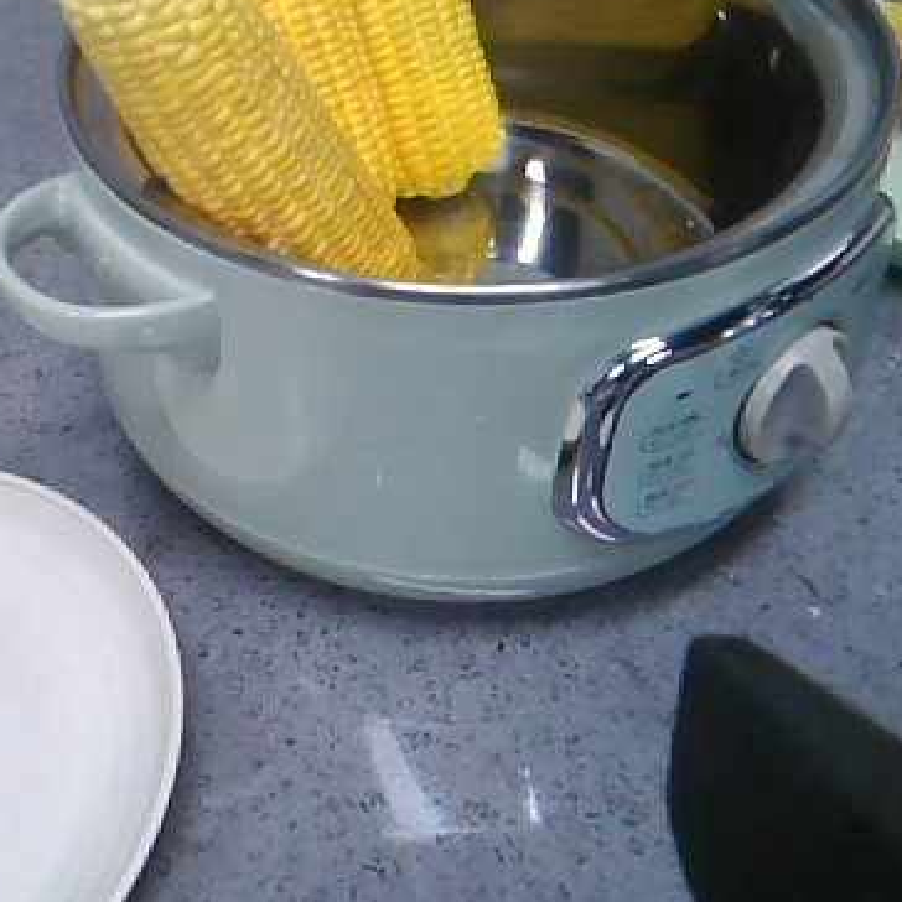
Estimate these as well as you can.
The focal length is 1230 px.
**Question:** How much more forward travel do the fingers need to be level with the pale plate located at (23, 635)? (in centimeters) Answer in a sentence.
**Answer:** In the gripper's forward direction, the gap from the tips to the pale plate located at (23, 635) measures 22.5 centimeters.

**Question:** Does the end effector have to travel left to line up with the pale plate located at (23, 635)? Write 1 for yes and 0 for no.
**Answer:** 1

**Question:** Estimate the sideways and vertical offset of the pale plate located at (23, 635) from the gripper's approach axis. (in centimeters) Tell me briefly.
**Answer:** Go 7.8 centimeters to the left and 12.6 centimeters down.

